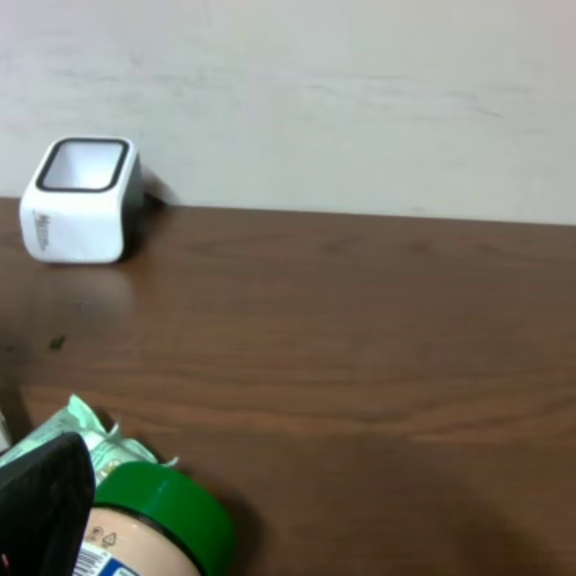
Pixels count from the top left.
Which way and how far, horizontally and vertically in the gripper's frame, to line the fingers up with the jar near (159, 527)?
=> Left by 7.0 cm, down by 9.3 cm
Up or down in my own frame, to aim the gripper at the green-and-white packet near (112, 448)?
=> Down
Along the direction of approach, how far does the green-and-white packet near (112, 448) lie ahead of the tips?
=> 13.4 cm
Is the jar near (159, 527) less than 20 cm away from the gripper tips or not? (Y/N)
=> Y
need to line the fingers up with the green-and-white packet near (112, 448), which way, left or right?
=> Left
